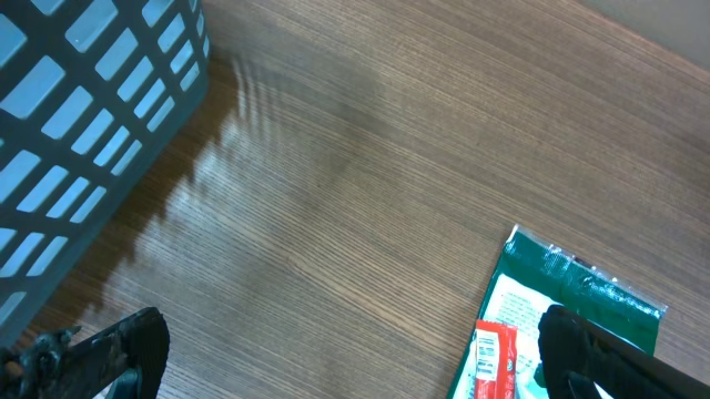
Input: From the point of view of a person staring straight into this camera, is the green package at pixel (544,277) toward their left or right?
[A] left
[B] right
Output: [A]
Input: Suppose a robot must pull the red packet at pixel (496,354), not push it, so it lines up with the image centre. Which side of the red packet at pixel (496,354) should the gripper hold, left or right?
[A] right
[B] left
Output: [B]
